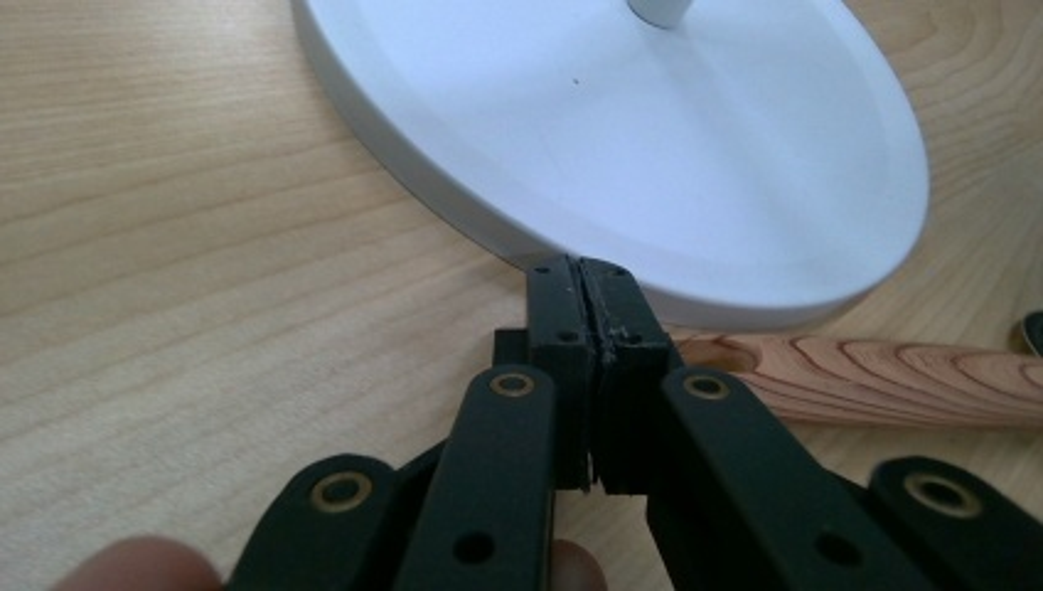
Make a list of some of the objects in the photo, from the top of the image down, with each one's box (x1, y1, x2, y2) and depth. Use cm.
white round lamp base: [295, 0, 927, 330], 14.7 cm
wooden stick: [676, 335, 1043, 428], 11.6 cm

